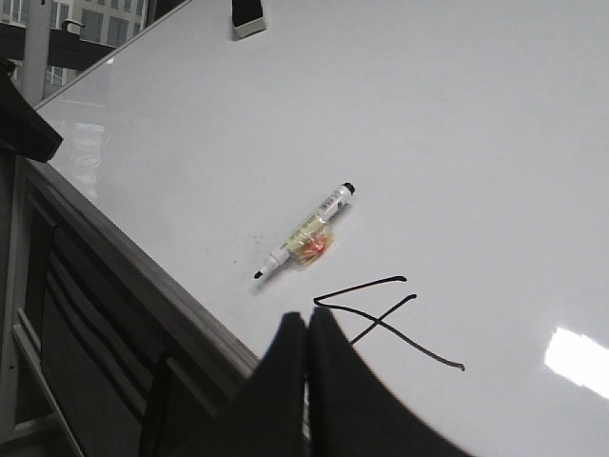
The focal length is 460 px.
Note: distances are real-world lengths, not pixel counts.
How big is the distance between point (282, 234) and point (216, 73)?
38.0cm

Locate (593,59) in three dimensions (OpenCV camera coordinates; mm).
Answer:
(299, -167, 493)

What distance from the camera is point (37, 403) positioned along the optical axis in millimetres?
1148

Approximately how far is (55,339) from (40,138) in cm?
59.5

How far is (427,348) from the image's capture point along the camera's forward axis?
35.2cm

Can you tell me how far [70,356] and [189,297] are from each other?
1.412ft

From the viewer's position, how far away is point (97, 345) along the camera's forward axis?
2.242 feet

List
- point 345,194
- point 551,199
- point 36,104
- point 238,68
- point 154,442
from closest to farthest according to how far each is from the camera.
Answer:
point 551,199 < point 345,194 < point 154,442 < point 238,68 < point 36,104

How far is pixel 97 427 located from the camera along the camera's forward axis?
0.698m

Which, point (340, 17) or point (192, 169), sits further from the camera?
point (340, 17)

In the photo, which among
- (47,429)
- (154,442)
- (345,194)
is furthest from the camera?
(47,429)

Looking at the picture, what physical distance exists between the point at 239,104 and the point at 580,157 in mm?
432

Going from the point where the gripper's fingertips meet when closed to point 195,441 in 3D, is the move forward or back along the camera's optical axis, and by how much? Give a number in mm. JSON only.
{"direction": "back", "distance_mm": 53}

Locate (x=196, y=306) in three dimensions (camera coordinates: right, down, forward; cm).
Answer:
(-10.7, 8.4, 44.6)

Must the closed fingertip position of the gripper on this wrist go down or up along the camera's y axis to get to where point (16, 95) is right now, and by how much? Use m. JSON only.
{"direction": "up", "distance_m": 0.116}

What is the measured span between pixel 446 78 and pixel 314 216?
25.0cm

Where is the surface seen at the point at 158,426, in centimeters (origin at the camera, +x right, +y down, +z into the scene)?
(-18.7, 25.9, 58.7)

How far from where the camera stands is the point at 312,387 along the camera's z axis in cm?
9.2

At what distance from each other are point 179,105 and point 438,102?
0.392 m

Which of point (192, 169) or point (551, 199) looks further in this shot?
point (192, 169)

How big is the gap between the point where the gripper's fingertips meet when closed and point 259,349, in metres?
0.293

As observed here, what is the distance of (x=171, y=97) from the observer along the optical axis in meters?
0.735

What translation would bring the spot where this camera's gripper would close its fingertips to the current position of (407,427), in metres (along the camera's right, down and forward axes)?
(0.013, -0.002, -0.050)

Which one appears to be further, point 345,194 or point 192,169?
point 192,169

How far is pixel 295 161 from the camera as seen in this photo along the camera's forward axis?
21.41 inches

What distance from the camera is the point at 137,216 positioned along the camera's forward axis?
0.566 meters

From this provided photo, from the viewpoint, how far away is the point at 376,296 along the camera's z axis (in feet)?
1.296
